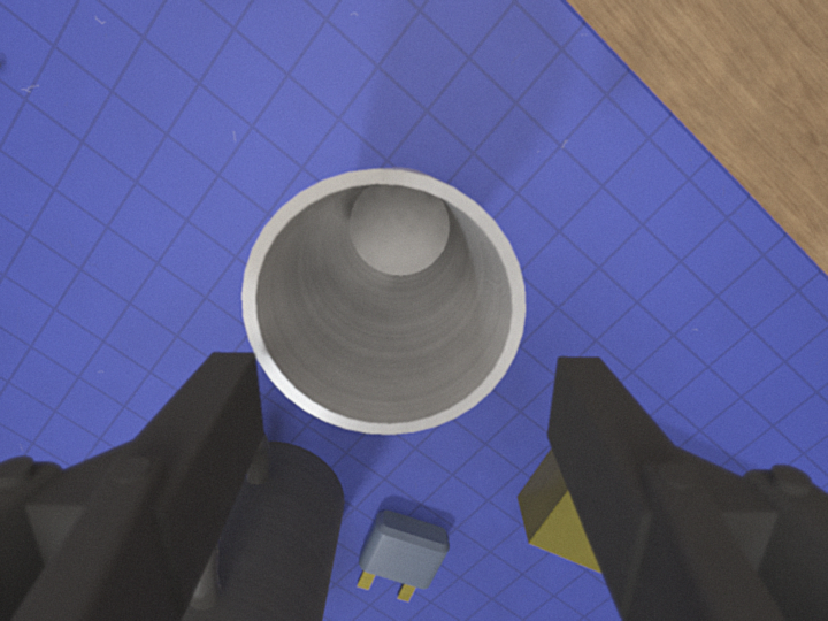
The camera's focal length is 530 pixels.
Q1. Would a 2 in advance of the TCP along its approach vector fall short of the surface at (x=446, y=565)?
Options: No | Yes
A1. Yes

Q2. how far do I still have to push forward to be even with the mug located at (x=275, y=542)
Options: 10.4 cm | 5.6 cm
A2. 5.6 cm

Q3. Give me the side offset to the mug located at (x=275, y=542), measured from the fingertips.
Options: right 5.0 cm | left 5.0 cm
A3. left 5.0 cm

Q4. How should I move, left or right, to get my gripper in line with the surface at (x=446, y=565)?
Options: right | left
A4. right

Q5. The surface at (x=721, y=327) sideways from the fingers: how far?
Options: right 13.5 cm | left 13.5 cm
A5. right 13.5 cm

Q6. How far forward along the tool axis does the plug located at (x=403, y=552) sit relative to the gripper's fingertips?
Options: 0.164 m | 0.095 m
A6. 0.095 m

